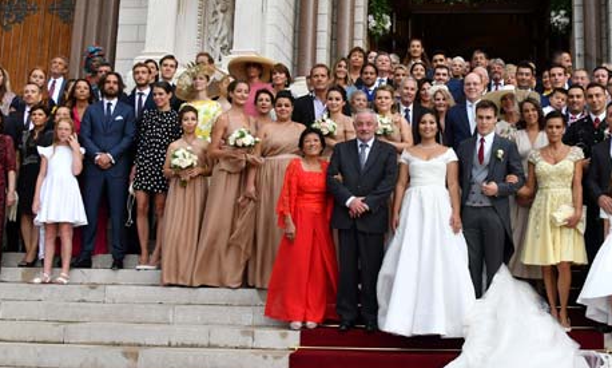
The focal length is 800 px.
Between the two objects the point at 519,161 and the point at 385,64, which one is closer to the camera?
the point at 519,161

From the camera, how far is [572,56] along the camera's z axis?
47.9 ft

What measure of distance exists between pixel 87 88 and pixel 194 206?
196 cm

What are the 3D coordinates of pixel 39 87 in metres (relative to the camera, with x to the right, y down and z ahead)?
(-2.90, -1.05, 9.09)

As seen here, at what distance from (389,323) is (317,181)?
1431mm

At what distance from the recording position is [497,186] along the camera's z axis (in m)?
6.36

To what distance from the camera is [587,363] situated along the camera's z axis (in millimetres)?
5453

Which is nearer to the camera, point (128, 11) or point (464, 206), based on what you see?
point (464, 206)

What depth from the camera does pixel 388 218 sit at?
6.71 m

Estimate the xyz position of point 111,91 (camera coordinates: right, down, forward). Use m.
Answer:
(-1.95, -0.93, 8.33)

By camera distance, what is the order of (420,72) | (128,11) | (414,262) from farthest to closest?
1. (128,11)
2. (420,72)
3. (414,262)

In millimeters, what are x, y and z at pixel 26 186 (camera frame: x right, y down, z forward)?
(-2856, 28, 8533)

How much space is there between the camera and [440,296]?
6.09 m

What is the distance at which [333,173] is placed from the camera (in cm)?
677

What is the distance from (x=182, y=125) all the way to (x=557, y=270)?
384 centimetres

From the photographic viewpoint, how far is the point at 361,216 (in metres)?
6.59

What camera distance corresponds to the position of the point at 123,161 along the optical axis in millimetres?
8281

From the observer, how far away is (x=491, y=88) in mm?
9802

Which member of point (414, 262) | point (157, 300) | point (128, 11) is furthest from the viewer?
point (128, 11)

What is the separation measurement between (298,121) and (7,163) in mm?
2883

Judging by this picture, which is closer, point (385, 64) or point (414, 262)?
point (414, 262)

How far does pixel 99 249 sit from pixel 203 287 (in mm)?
1543

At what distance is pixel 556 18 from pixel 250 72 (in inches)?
322
